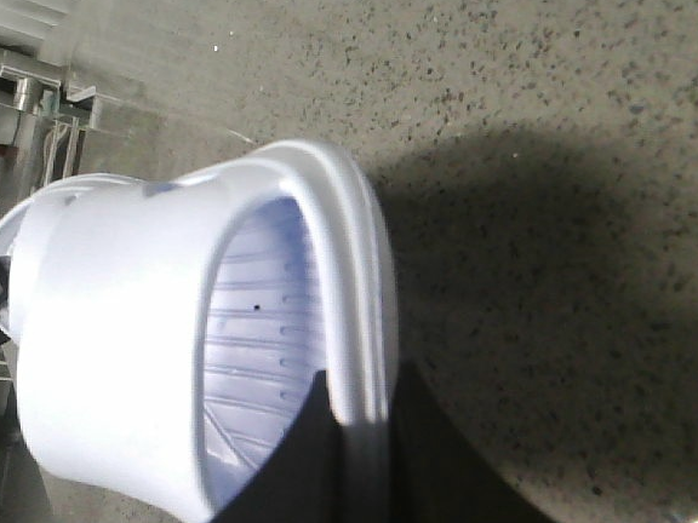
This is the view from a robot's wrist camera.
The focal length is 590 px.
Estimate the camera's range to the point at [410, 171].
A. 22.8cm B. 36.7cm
A. 22.8cm
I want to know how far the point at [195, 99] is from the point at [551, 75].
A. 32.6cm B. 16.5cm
A. 32.6cm
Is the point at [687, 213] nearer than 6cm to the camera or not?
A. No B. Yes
A. No
